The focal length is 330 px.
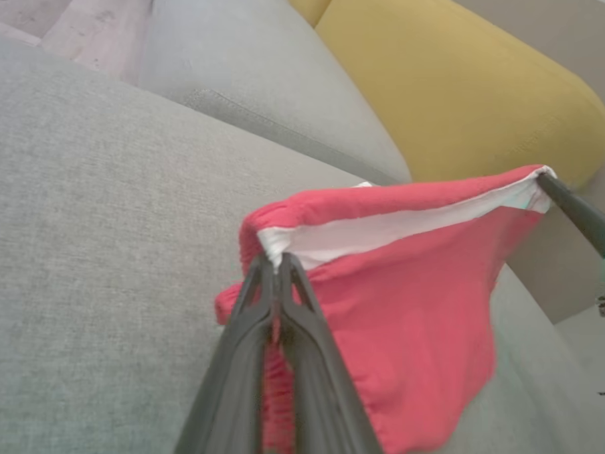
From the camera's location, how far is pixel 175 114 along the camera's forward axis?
28.4 cm

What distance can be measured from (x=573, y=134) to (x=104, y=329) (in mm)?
840

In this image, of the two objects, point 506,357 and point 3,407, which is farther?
point 506,357

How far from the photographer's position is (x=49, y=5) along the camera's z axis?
3.188 feet

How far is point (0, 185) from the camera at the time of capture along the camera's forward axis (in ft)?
0.468

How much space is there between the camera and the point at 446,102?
810mm

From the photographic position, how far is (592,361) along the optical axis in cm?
87.6

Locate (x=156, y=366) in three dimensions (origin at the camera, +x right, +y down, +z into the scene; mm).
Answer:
(-63, 61, 135)

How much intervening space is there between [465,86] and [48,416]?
0.910 m

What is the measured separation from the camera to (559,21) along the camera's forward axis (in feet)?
3.169

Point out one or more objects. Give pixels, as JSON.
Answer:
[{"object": "garment", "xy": [414, 317]}]

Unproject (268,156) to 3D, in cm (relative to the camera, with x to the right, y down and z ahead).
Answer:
(-3.4, -7.1, 33.1)

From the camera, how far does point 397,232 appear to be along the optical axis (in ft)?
0.543

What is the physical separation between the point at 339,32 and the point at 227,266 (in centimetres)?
134.2

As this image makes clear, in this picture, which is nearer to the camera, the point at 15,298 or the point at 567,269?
the point at 15,298

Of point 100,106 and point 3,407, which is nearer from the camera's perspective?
point 3,407

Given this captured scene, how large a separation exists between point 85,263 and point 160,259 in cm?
3.6

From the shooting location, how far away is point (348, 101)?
0.751 metres
